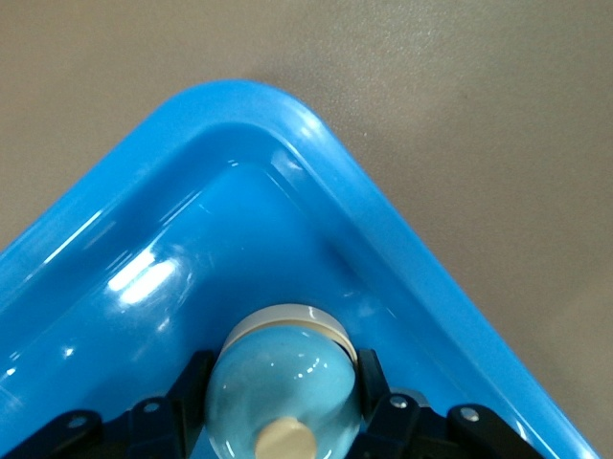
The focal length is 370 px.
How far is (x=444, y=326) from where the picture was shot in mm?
126

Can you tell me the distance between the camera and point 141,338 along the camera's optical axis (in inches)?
5.87

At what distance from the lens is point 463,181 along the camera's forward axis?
5.95 inches

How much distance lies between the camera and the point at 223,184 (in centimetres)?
14.2

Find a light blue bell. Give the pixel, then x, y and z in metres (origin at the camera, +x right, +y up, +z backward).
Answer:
(283, 382), at (-0.008, -0.050, -0.121)

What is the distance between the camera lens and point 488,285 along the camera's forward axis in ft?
0.518

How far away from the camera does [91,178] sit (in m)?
0.111

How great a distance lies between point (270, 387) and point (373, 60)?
125mm

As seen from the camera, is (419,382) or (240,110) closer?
(240,110)

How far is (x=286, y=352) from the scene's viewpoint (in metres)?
0.125

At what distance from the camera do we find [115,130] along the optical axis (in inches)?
5.61

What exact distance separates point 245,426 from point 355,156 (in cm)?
10.5

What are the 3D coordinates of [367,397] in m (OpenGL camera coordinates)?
(0.019, -0.055, -0.122)

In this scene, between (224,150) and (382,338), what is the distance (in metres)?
0.099

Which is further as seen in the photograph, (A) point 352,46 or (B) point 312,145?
(A) point 352,46

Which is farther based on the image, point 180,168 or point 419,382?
point 419,382

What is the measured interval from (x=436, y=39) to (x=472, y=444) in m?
0.138

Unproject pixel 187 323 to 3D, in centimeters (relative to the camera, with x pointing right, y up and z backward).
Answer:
(-4.9, -3.8, -15.0)
